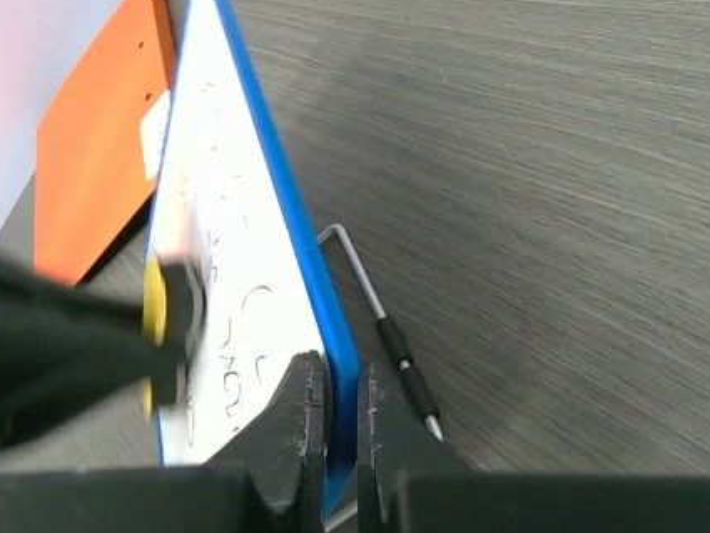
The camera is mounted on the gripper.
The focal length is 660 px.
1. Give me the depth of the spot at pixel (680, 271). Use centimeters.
24
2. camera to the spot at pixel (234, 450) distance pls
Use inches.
4
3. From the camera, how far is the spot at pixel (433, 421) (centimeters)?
28
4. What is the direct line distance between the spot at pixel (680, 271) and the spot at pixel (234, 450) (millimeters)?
207
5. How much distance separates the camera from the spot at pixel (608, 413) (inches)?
9
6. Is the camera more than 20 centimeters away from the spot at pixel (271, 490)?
No
